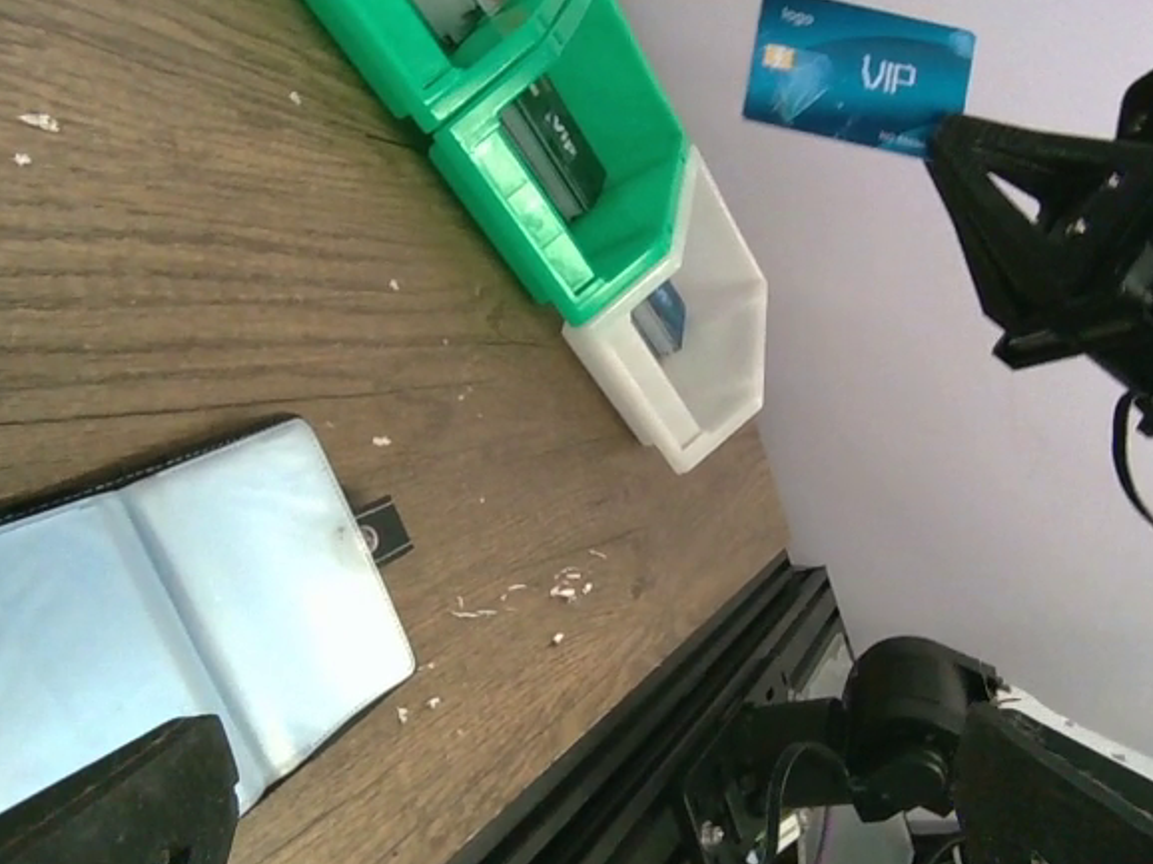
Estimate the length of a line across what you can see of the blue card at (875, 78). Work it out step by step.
True span ≈ 8.1 cm
Edges: (755, 51), (963, 98)
Apparent span = √((963 − 755)² + (98 − 51)²) = 213 px
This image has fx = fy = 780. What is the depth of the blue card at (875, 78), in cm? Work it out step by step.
Distance = focal length × true span ÷ apparent span = 780 × 8.1 ÷ 213 = 29.7 cm
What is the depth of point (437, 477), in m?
0.337
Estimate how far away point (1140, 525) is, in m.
0.646
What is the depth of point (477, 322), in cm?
39.3
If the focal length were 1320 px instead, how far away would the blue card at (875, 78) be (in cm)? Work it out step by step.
Distance = focal length × true span ÷ apparent span = 1320 × 8.1 ÷ 213 = 50.2 cm
